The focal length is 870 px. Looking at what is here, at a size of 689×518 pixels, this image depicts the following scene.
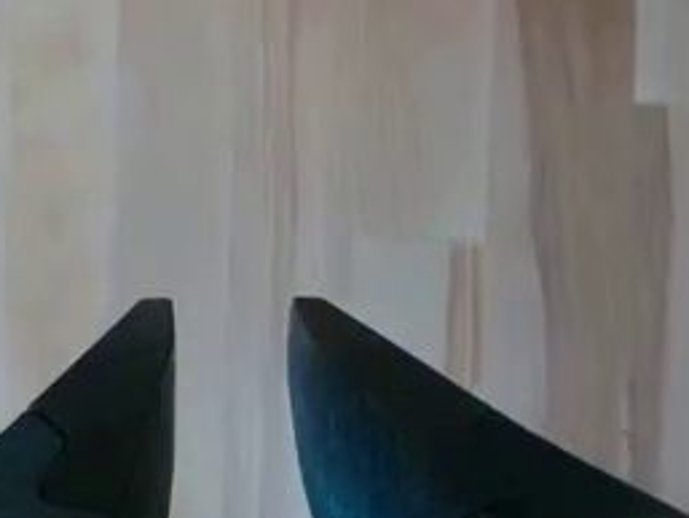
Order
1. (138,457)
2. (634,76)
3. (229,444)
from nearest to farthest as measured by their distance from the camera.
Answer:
(138,457) < (634,76) < (229,444)

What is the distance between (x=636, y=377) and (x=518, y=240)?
5.7 cm

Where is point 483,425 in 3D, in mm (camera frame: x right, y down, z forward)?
(11, 14, 78)

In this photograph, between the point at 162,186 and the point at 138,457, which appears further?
the point at 162,186

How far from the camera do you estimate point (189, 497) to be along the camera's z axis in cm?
32.9

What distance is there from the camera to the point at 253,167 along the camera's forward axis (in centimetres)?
31.6

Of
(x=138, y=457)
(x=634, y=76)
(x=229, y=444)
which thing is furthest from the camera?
(x=229, y=444)

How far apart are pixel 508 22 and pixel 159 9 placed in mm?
123

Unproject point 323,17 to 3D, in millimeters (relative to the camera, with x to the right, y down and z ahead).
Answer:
(-8, -86, 309)

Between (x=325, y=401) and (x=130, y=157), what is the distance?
0.246 m

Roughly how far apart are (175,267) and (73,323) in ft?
0.154

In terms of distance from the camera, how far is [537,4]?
0.303 metres

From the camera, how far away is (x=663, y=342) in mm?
310

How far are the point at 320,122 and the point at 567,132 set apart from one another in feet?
0.267

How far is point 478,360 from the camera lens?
1.034 feet

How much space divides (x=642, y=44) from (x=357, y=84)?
3.59 inches

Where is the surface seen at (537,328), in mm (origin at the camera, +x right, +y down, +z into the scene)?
(62, 23, 313)

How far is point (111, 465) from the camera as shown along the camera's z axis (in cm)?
6.4

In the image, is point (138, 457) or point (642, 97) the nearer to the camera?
point (138, 457)

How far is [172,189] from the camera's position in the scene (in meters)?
0.319

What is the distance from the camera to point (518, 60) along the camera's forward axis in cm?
30.6

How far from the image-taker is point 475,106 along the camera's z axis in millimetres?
308
